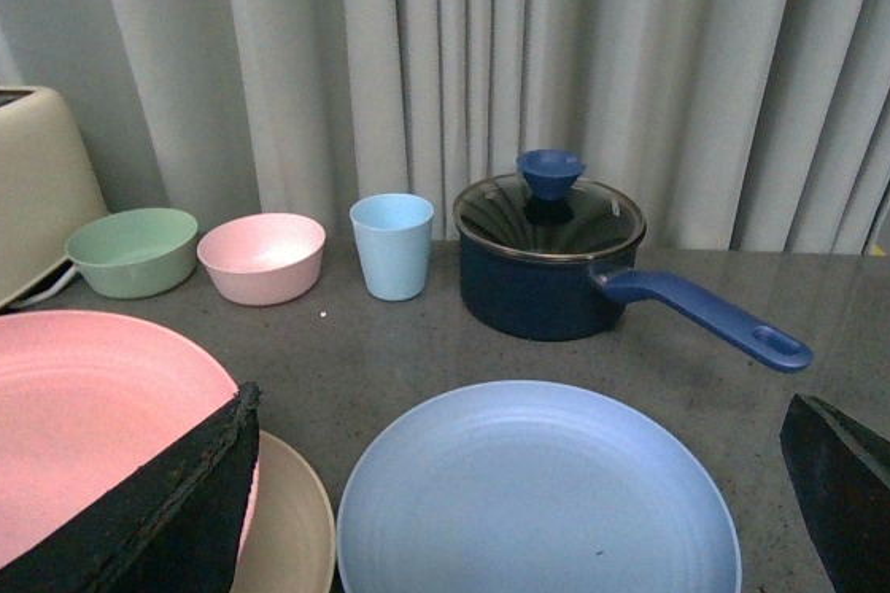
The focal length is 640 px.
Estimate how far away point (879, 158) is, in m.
0.633
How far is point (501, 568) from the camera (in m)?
0.352
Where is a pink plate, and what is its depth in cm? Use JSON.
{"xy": [64, 422], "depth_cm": 36.3}
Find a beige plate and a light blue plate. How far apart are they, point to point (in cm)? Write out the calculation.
Beige plate: pixel (288, 541), depth ≈ 35.0 cm
Light blue plate: pixel (539, 517), depth ≈ 38.2 cm
Gap across the image ≈ 14.3 cm
Depth gap = 38.2 - 35.0 = 3.2 cm
Straight-line distance = √(gap across the image² + depth gap²) = √(14.3² + 3.2²) = 14.7 cm
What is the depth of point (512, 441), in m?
0.434
